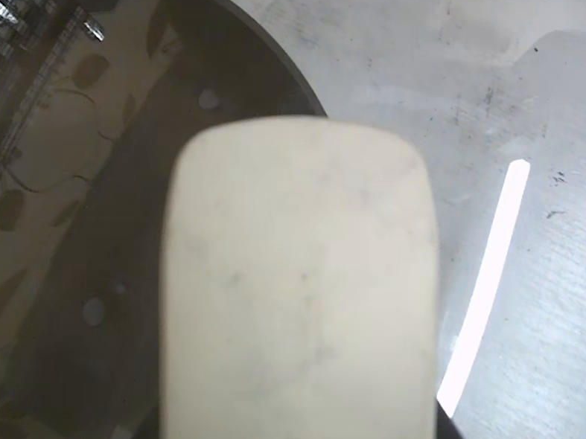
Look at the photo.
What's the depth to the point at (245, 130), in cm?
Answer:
7.5 cm
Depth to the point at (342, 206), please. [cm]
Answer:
7.5 cm
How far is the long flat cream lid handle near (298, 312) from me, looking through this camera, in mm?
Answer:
74 mm
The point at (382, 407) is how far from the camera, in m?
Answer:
0.075 m
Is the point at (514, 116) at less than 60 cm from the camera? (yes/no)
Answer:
Yes
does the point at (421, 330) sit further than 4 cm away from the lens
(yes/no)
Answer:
Yes
